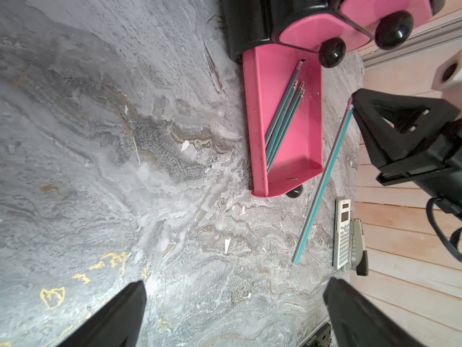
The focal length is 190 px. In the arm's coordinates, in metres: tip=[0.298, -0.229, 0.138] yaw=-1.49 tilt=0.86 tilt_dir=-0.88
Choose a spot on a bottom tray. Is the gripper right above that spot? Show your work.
Bottom tray: at (256, 135)
Spot straight below the gripper: (146, 232)
Error right in the image: about 0.121 m
Error up in the image: about 0.096 m
Image right, in the arm's axes = (cos(yaw), sin(yaw)) = (cos(-1.49), sin(-1.49)) = (0.081, -0.997)
Image up, in the arm's axes = (-sin(yaw), cos(yaw)) = (0.997, 0.081)
Move = error right * image right + error up * image up = 0.121 * (0.081, -0.997) + 0.096 * (0.997, 0.081) = (0.106, -0.113) m
Goal = tip + move = (0.298, -0.229) + (0.106, -0.113) = (0.404, -0.342) m
Length of the move = sqrt(0.106^2 + (-0.113)^2) = 0.155 m
Lined up (within 0.02 m)? 0.155 >= 0.02, so no
